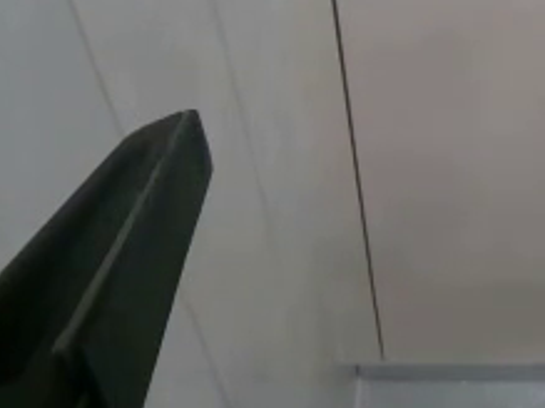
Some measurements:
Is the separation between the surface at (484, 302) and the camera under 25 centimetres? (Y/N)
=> N
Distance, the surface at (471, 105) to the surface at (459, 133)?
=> 2.5 centimetres
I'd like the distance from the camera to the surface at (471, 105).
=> 49.2 centimetres
